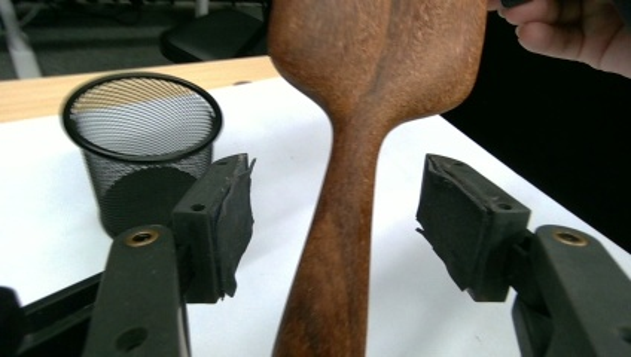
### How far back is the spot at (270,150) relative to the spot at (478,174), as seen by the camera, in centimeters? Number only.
25.9

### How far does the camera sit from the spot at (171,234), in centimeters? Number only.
7.3

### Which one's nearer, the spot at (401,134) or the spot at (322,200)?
spot at (322,200)

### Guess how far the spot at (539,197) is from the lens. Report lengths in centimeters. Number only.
44.0

